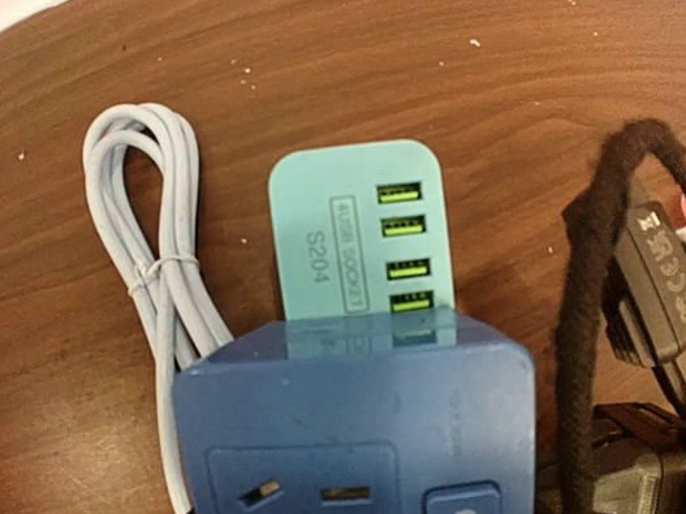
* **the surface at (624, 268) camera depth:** 10 cm
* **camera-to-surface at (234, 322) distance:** 19 cm
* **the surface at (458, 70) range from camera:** 23 cm
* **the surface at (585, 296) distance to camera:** 8 cm
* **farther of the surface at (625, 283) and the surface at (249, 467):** the surface at (625, 283)
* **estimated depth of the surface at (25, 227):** 20 cm
